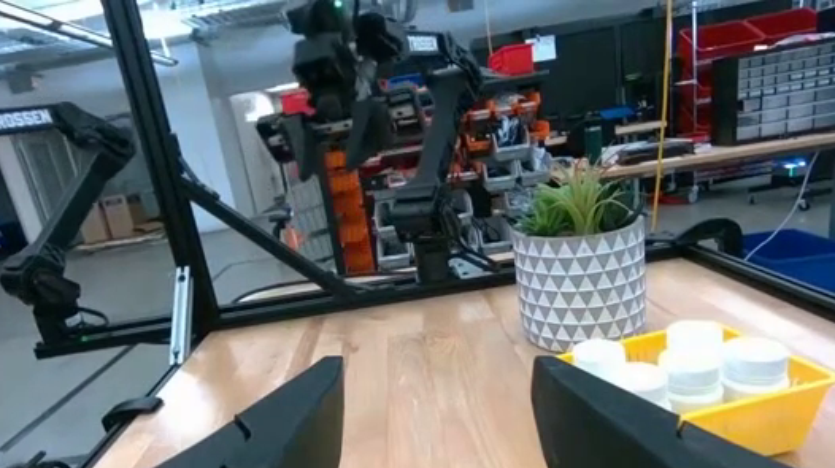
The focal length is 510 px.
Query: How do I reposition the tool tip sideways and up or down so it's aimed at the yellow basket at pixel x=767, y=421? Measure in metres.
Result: right by 0.225 metres, down by 0.133 metres
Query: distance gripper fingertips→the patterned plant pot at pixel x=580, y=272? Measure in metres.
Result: approx. 0.427 metres
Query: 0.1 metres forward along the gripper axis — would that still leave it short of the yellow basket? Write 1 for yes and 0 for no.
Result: 1
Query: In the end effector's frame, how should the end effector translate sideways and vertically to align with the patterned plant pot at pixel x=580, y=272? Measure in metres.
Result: right by 0.174 metres, down by 0.105 metres
